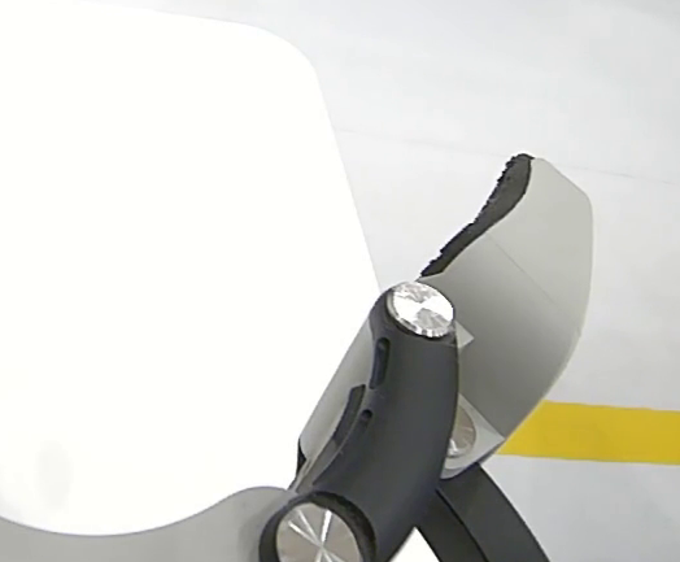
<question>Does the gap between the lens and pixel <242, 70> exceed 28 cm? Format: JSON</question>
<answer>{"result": true}</answer>
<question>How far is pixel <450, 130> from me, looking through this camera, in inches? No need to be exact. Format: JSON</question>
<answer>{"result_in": 65}</answer>
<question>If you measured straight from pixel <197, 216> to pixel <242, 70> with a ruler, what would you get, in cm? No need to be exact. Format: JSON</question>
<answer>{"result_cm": 13}</answer>
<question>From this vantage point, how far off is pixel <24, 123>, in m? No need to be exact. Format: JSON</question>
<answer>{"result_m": 0.32}</answer>
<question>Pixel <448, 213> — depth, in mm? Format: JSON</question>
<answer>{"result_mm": 1492}</answer>
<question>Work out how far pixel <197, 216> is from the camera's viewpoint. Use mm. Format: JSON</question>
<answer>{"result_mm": 346}</answer>
